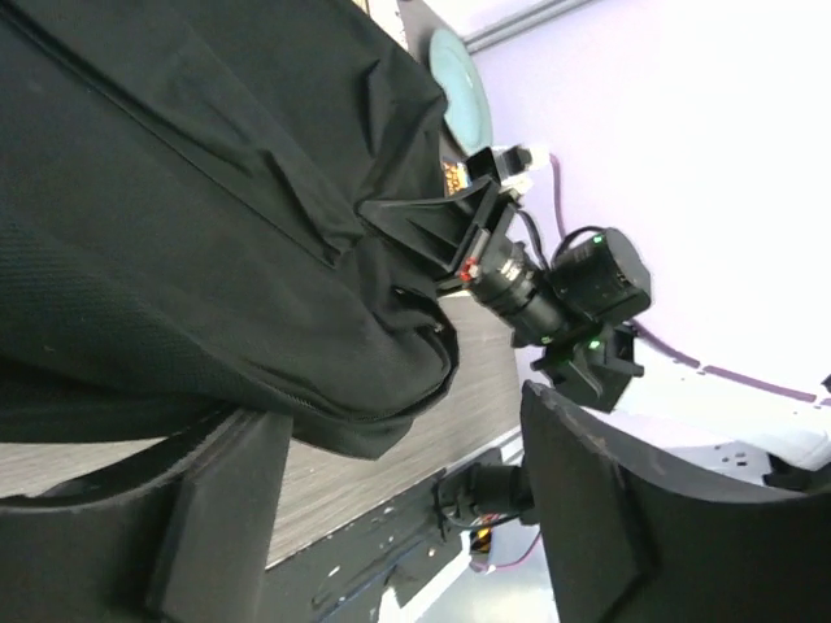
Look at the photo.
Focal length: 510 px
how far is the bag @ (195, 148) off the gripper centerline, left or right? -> left by 0.10 m
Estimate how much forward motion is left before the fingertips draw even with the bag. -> 0.13 m
